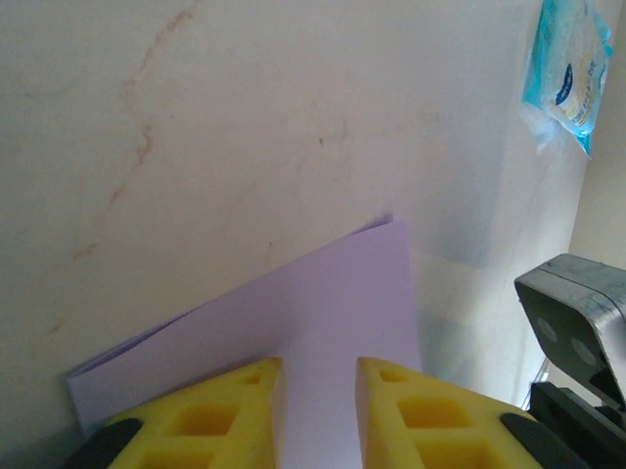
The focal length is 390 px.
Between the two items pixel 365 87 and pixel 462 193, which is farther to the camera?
pixel 462 193

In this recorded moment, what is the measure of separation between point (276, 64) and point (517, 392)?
1.573 ft

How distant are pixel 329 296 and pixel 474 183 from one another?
0.358ft

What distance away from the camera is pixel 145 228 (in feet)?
0.210

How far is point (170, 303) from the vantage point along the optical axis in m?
0.071

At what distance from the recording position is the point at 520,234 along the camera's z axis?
0.275 m

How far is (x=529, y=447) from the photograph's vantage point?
0.181ft

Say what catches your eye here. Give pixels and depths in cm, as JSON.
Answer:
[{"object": "flat paper", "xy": [322, 294], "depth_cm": 10.6}, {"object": "blue packet", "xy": [567, 68], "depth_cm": 23.0}]

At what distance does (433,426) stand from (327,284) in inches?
1.78

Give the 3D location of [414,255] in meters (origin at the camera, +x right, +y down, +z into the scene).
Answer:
(0.038, 0.008, 0.146)

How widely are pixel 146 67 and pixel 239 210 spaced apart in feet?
0.100

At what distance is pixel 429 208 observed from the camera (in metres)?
0.147

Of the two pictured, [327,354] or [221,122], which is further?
[327,354]

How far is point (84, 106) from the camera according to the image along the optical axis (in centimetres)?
5.4

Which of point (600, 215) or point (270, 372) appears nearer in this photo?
point (270, 372)

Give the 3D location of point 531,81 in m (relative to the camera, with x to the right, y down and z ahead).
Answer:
(0.120, -0.084, 0.210)

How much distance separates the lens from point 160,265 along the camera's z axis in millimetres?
68

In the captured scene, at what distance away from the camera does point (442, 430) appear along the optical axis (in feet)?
0.196
